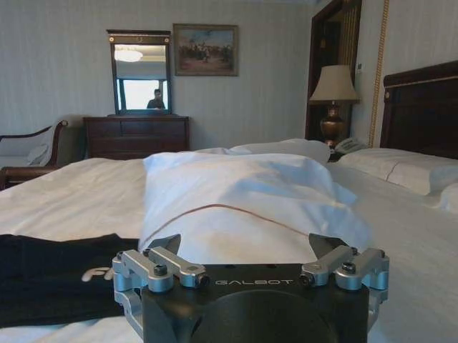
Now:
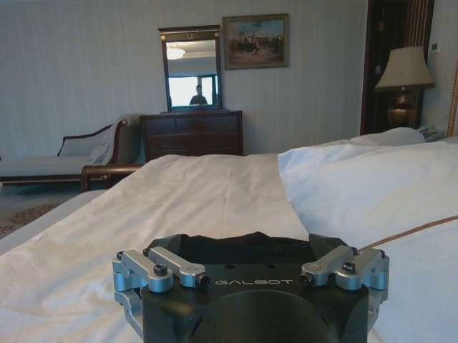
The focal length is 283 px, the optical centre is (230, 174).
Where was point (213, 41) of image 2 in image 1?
[163, 47]
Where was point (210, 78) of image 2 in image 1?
[160, 83]
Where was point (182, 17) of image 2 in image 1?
[132, 20]
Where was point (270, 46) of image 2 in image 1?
[219, 55]
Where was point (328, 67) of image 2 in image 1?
[275, 79]
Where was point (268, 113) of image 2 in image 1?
[217, 120]
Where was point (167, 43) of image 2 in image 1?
[116, 46]
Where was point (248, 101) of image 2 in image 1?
[198, 108]
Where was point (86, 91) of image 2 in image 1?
[28, 89]
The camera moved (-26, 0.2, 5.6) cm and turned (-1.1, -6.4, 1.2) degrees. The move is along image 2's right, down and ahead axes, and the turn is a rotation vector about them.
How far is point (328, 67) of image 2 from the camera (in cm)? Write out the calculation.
Same point in image 1: (275, 79)
Lens distortion: small
Without the rotation = (275, 79) rotated by (1.1, 6.4, -1.2) degrees = (306, 69)
Disparity in x = 306 - 328 = -22 px
Pixels from centre = 306 - 230 = 76 px
Depth = (focal length × move right - pixels from centre × move ahead) / disparity = (283 × (-26) - 76 × 5.6) / (-22) = (-7358 - 425.6) / (-22) = -7783.6 / (-22) = 353.8 cm
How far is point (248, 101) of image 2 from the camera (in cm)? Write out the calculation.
Same point in image 1: (198, 108)
Lens distortion: small
Without the rotation = (198, 108) rotated by (1.1, 6.4, -1.2) degrees = (228, 103)
Disparity in x = 228 - 248 = -20 px
Pixels from centre = 228 - 230 = -2 px
Depth = (focal length × move right - pixels from centre × move ahead) / disparity = (283 × (-26) - (-2) × 5.6) / (-20) = (-7358 - (-11.2)) / (-20) = -7346.8 / (-20) = 367.3 cm
